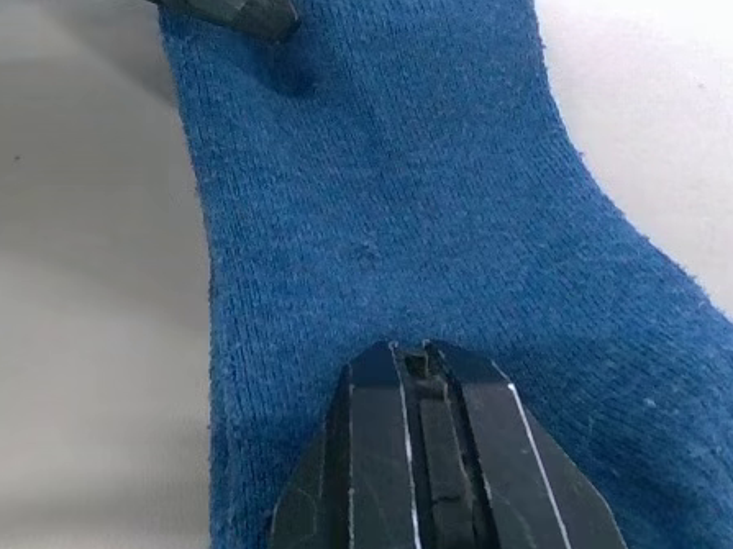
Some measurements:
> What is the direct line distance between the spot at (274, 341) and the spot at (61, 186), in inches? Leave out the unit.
2.1
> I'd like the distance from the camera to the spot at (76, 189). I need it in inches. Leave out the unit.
4.5
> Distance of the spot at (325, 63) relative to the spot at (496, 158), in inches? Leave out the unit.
1.4
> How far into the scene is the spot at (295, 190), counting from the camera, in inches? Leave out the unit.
4.2
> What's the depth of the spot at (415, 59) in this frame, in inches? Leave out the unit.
4.8
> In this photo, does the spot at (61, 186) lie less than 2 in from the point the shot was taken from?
No
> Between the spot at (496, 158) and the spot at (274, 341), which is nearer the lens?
spot at (274, 341)
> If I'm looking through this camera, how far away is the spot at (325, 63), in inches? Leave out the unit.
4.7
